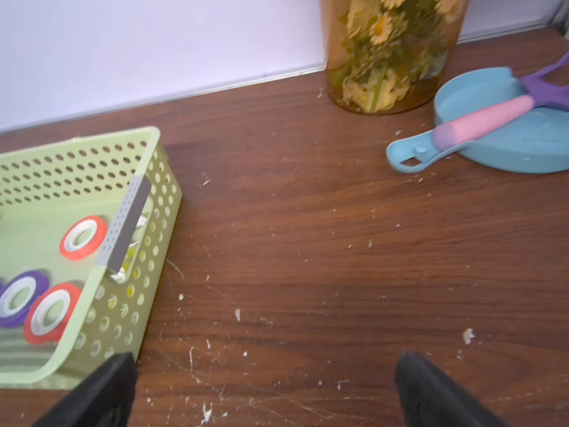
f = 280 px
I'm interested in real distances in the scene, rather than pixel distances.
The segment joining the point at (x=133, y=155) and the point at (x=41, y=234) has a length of 6.6 inches.
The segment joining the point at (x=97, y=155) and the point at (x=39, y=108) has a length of 14.0 inches.
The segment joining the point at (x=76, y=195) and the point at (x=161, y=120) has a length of 7.0 inches.
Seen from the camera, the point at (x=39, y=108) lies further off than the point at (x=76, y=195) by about 6.5 inches.
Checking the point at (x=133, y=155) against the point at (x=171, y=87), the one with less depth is the point at (x=133, y=155).
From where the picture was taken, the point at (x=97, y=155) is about 11.3 inches away.
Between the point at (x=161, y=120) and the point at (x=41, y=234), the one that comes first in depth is the point at (x=41, y=234).
